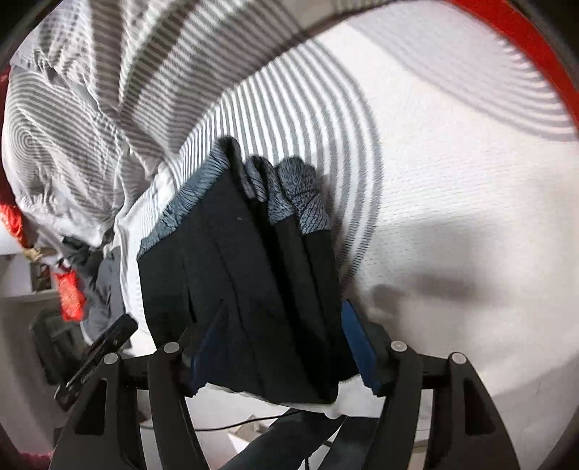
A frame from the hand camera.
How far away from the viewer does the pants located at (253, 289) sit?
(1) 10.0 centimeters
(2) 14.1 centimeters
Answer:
(2)
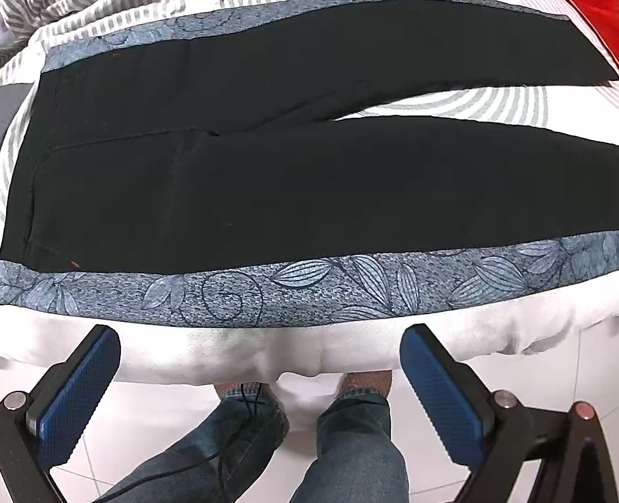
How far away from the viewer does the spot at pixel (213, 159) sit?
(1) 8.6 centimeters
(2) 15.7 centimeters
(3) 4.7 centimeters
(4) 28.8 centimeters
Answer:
(4)
